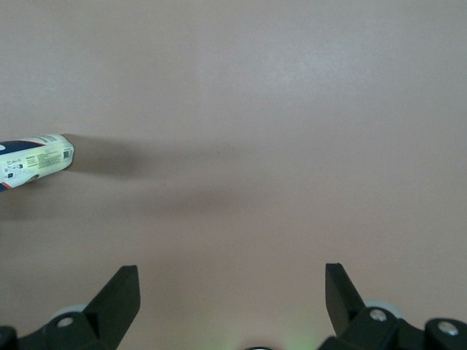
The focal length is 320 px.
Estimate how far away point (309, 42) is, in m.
0.603
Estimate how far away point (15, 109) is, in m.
0.621
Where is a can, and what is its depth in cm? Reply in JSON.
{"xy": [29, 164], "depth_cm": 50.0}
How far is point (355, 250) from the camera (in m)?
0.673
